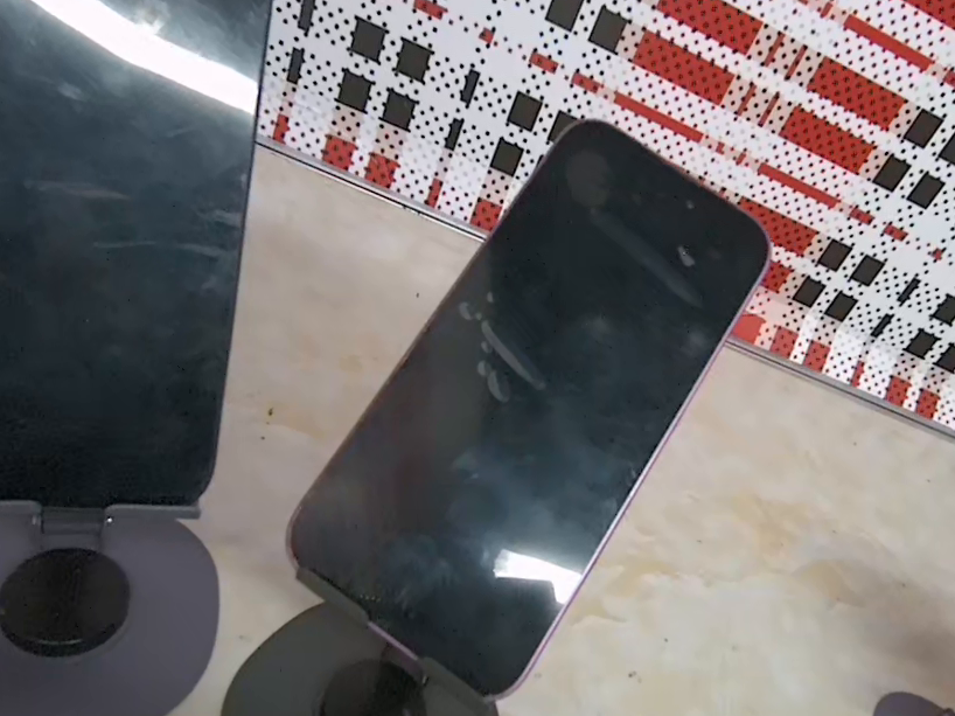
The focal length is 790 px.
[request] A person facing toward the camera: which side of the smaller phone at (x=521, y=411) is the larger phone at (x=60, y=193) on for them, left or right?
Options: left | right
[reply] right
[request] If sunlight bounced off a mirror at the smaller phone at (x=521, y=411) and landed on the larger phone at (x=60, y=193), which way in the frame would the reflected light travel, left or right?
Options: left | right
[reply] left
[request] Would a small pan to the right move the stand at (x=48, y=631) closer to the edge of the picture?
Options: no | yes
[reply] yes
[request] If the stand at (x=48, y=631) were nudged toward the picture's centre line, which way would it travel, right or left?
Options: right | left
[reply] right
